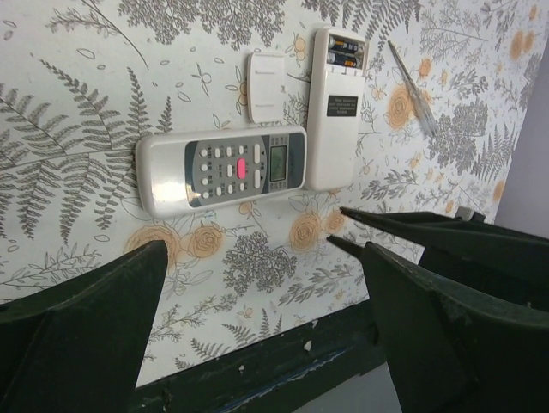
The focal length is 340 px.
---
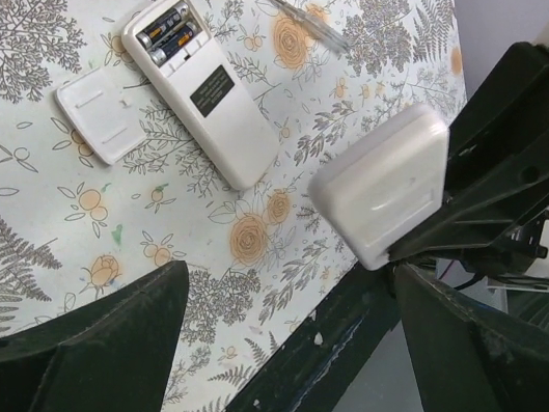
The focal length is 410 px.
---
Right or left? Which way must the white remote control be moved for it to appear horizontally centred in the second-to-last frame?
right
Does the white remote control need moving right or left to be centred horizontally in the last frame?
right
